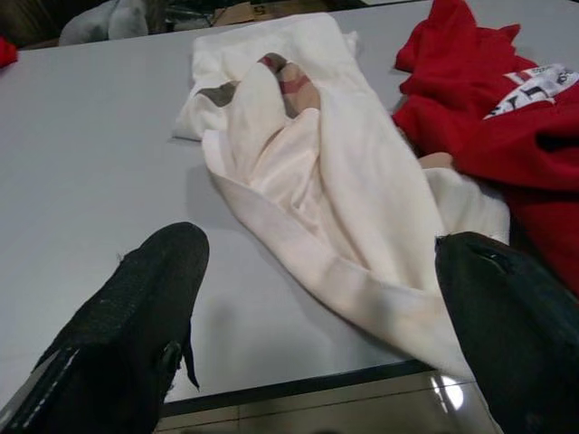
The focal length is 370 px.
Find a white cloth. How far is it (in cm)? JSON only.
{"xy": [332, 190], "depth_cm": 24.8}
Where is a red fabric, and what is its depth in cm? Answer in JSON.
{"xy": [523, 148], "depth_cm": 19.8}
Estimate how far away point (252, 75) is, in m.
0.32
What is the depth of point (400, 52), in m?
0.46
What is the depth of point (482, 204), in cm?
21.1
